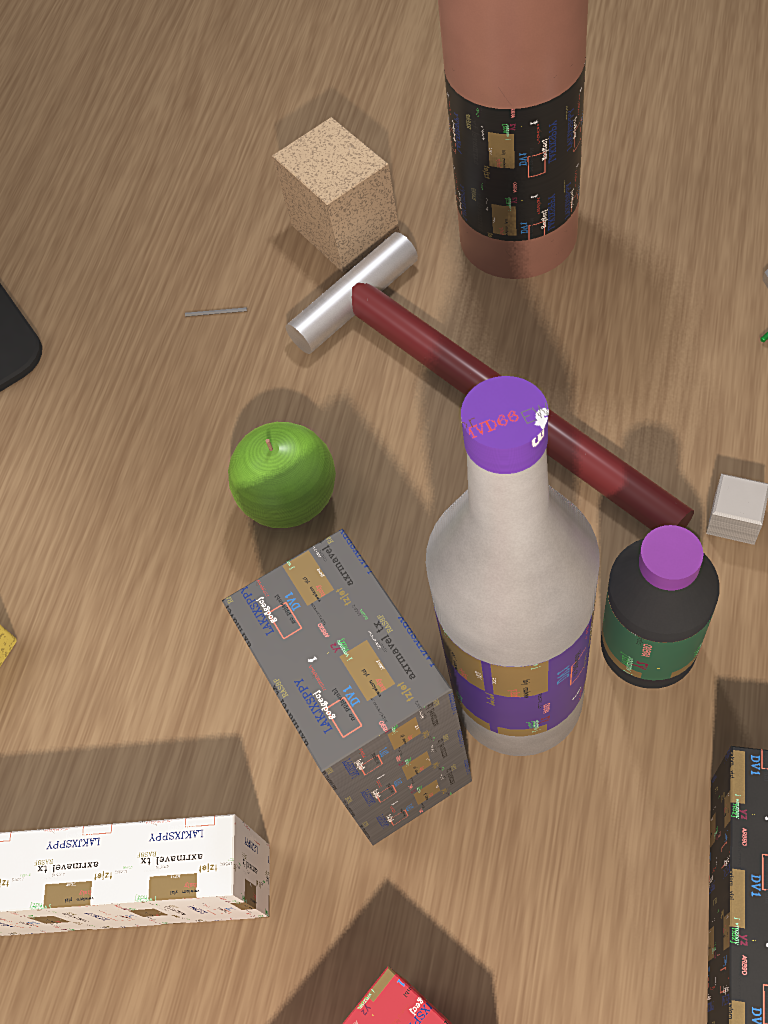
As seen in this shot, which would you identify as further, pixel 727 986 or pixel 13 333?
pixel 13 333

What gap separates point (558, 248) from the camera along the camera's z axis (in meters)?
0.76

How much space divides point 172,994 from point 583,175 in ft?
2.08

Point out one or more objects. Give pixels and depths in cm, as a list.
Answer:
- cube [738, 509]: 63.1 cm

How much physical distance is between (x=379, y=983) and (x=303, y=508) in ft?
0.93

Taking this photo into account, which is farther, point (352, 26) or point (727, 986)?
point (352, 26)

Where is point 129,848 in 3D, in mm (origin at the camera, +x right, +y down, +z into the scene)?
(-128, 169, 530)

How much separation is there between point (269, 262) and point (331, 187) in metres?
0.10

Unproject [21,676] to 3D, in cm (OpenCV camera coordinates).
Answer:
(-23.2, 10.5, 67.2)

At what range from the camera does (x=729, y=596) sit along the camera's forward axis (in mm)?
637

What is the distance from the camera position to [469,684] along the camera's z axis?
1.719 feet

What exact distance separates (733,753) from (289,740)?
0.25 m

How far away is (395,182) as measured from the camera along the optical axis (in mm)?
835

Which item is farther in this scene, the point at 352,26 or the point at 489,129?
the point at 352,26

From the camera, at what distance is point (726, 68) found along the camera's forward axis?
84.8 cm

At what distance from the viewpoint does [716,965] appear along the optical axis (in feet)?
1.69

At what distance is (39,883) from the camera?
0.53 metres

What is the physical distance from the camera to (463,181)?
0.72 meters
